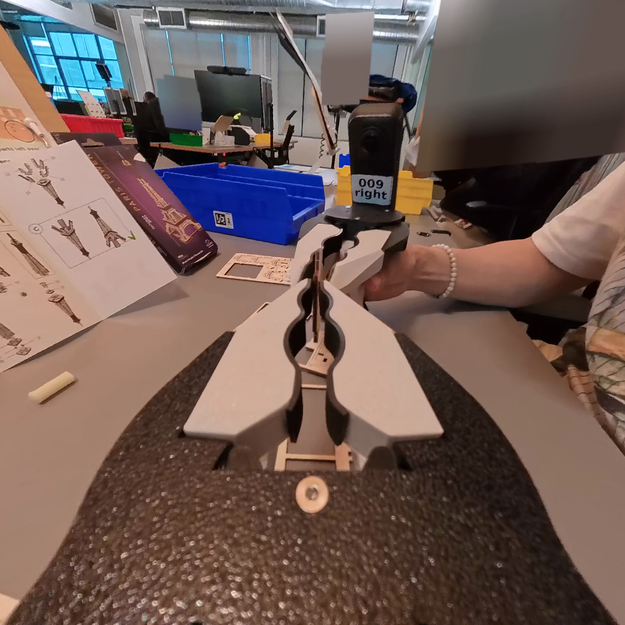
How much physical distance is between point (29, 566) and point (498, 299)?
0.468 meters

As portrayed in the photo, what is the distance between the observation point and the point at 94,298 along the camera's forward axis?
285 mm

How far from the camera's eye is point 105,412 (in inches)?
7.92

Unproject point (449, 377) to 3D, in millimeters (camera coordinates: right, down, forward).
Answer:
(41, 19, 79)

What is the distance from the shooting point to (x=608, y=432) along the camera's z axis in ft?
0.714

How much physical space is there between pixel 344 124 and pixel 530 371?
5475 millimetres

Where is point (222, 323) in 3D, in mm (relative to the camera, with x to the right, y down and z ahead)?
(-101, 12, 301)

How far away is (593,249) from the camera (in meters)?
0.304

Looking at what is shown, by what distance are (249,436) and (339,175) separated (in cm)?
83.9

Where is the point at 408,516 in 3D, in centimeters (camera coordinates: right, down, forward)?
(1.7, 3.6, 4.7)

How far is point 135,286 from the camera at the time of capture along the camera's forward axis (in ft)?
0.990

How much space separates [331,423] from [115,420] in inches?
7.73

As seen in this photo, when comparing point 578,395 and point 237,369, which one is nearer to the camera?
point 237,369

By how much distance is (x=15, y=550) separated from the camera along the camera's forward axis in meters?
0.135

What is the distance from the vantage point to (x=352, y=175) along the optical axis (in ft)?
0.853

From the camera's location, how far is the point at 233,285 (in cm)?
37.3

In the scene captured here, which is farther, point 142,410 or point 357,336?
point 357,336

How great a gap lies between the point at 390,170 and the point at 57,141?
390 mm

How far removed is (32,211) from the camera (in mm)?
262

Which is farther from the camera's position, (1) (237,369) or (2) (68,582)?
(1) (237,369)

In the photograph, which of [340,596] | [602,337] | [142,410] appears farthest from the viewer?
[602,337]

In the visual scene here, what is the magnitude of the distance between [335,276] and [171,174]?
1.584 feet

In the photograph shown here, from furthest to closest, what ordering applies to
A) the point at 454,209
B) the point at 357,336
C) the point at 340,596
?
1. the point at 454,209
2. the point at 357,336
3. the point at 340,596
